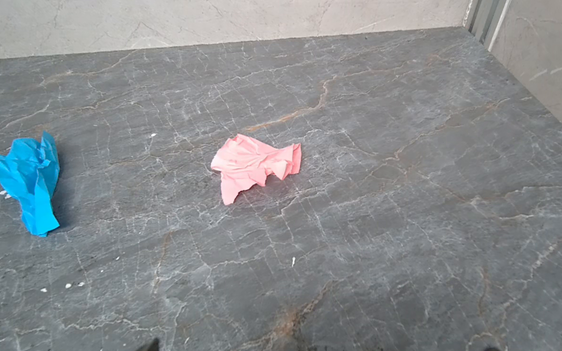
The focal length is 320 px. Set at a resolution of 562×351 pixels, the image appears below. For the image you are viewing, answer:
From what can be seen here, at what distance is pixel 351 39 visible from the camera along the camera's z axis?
0.40 m

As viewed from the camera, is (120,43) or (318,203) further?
(120,43)

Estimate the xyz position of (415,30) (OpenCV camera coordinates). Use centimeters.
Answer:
(17.7, -17.8, 40.0)

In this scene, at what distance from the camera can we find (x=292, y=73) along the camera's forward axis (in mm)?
351

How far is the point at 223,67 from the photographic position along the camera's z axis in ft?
1.22

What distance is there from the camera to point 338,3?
406 mm

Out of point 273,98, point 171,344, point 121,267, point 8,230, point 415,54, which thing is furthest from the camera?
point 415,54

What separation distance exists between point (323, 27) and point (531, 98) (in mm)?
260

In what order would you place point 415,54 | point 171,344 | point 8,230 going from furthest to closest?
point 415,54 → point 8,230 → point 171,344

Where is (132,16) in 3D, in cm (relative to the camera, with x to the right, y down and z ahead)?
(-17.5, -18.0, 41.2)

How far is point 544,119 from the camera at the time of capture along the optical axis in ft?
0.88

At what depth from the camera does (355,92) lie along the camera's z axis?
1.047 feet

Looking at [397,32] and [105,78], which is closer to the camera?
[105,78]

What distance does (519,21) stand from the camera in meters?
0.37

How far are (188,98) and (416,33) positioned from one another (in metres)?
0.29

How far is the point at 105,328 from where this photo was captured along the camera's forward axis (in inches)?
7.45

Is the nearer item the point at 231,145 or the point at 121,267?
the point at 121,267

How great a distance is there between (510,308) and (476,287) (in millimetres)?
20

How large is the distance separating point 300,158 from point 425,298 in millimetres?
131

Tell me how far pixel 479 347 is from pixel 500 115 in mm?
209

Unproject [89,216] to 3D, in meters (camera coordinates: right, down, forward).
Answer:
(-0.133, 0.027, 0.245)

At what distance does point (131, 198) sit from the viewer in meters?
0.25

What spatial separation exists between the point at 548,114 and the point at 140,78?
1.357ft
